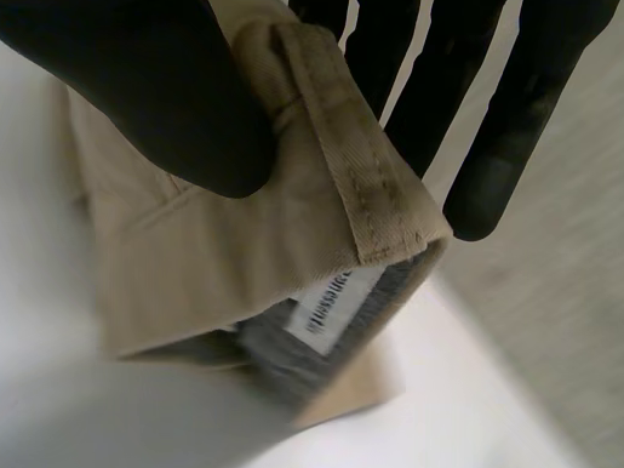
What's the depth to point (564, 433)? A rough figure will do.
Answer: 0.63m
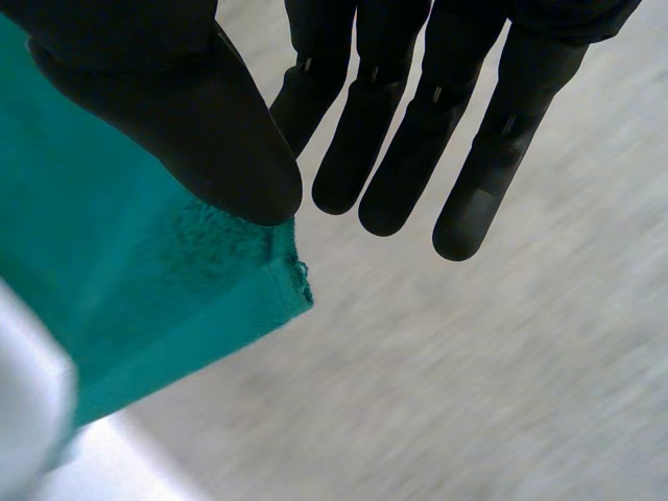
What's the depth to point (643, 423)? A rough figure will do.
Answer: 0.54m
